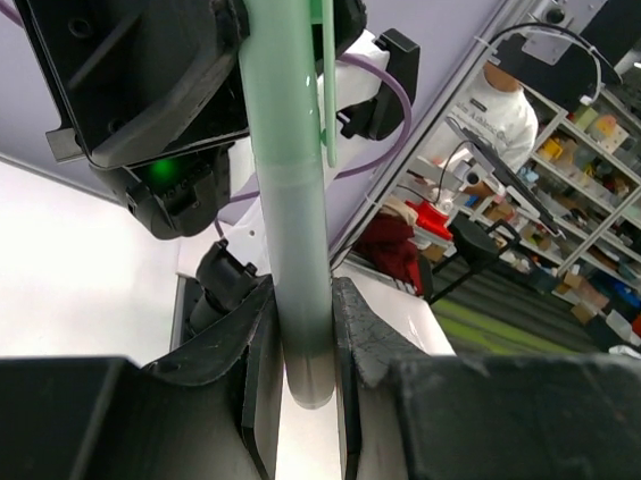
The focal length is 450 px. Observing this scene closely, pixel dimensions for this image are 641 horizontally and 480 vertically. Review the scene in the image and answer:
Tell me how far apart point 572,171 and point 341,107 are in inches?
174.08

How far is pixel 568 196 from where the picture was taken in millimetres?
4268

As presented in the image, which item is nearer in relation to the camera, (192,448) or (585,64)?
(192,448)

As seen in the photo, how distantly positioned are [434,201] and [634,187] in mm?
3722

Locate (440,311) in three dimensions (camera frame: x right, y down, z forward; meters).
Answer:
(0.839, 0.501, 3.105)

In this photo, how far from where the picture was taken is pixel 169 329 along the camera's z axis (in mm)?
572

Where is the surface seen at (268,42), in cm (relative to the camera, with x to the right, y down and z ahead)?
(-1.0, -3.7, 8.3)

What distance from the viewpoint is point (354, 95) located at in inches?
15.39

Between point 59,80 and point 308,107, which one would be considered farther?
point 59,80

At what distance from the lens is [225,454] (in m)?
0.08

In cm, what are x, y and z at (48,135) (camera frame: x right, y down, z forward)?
(-9.1, -3.5, 14.9)

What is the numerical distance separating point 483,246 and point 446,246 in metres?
0.62

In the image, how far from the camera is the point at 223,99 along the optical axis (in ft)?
0.49

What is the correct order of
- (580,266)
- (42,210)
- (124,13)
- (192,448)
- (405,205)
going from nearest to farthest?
(192,448) → (124,13) → (42,210) → (405,205) → (580,266)

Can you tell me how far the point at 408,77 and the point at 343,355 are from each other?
0.37 meters

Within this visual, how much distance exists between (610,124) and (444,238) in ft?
10.96

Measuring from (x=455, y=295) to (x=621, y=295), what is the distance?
220.3 cm

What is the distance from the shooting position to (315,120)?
9.4 centimetres

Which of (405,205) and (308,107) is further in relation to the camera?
(405,205)

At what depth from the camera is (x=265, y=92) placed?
89mm

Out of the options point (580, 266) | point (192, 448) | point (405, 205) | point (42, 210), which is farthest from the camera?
point (580, 266)

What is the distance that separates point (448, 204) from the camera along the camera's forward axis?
4.896ft

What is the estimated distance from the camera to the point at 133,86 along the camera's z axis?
13.2cm
